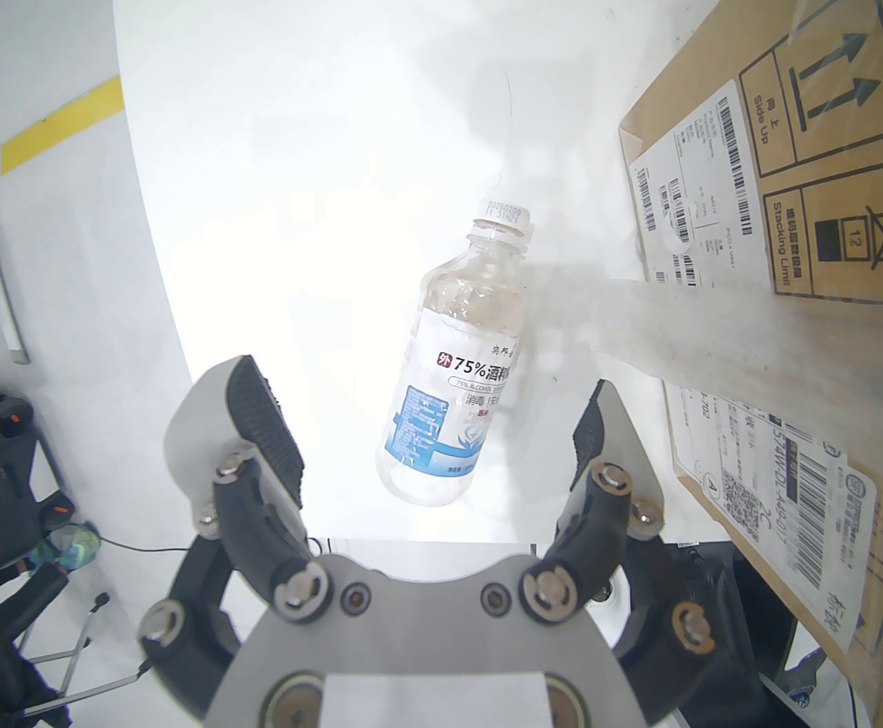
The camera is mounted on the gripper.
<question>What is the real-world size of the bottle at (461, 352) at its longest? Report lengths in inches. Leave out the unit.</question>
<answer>6.8</answer>
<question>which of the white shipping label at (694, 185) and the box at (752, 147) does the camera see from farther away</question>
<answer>white shipping label</answer>
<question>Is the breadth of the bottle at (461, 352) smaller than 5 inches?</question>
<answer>Yes</answer>
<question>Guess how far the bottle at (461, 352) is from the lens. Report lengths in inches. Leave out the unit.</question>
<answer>6.7</answer>
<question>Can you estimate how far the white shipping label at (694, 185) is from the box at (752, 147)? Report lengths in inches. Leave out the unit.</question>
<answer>1.5</answer>
